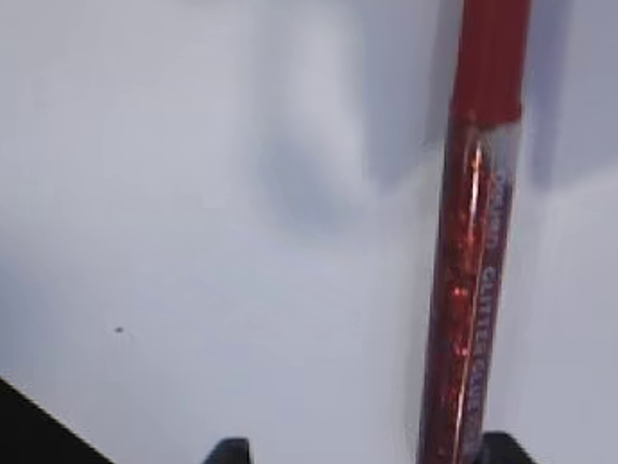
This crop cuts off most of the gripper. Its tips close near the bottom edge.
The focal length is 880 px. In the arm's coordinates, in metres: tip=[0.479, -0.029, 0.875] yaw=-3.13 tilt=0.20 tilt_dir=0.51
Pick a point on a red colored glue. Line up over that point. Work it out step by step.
Red colored glue: pixel (470, 237)
Spot straight below the gripper: (416, 205)
Error right in the image ≈ 0.012 m
Error up in the image ≈ 0.001 m
Image right, in the arm's axes = (cos(yaw), sin(yaw)) = (cos(-3.13), sin(-3.13)) = (-1.000, -0.012)
Image up, in the arm's axes = (-sin(yaw), cos(yaw)) = (0.012, -1.000)
Move = error right × image right + error up × image up = 0.012 × (-1.000, -0.012) + 0.001 × (0.012, -1.000) = (-0.012, -0.001) m
Goal = tip + move = (0.479, -0.029) + (-0.012, -0.001) = (0.467, -0.030) m
Length of the move = √((-0.012)² + (-0.001)²) = 0.012 m
Already lined up (within 0.02 m)? 0.012 < 0.02, so yes
